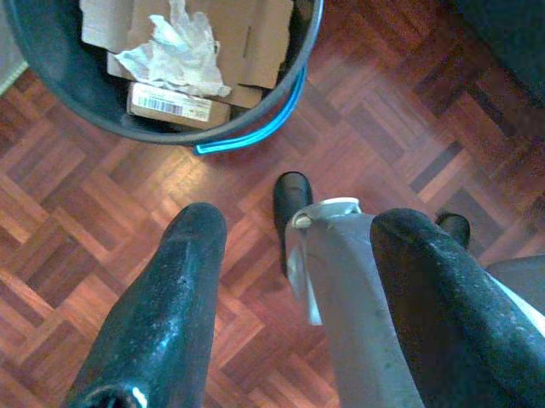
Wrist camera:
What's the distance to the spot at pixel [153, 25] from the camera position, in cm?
approx. 43.8 cm

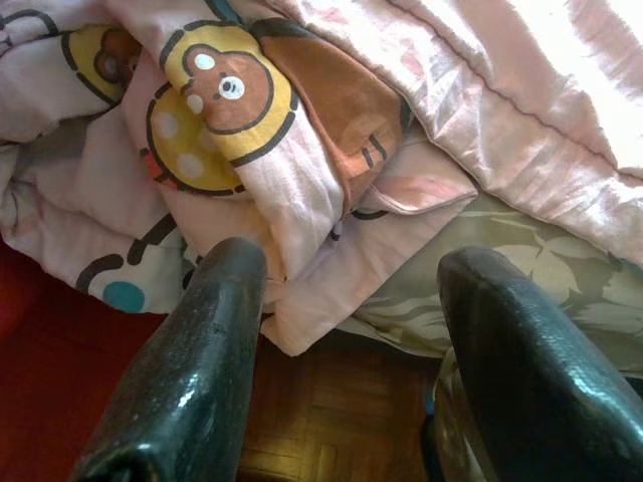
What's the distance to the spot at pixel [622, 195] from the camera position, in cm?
approx. 25.2 cm

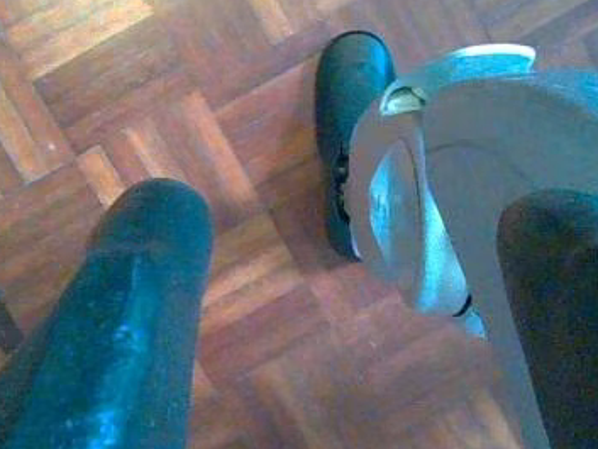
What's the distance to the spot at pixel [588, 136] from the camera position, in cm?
approx. 13.8 cm

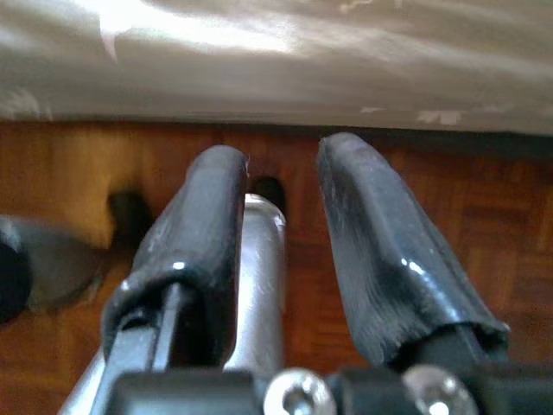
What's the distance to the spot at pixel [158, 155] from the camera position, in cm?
approx. 66.0 cm

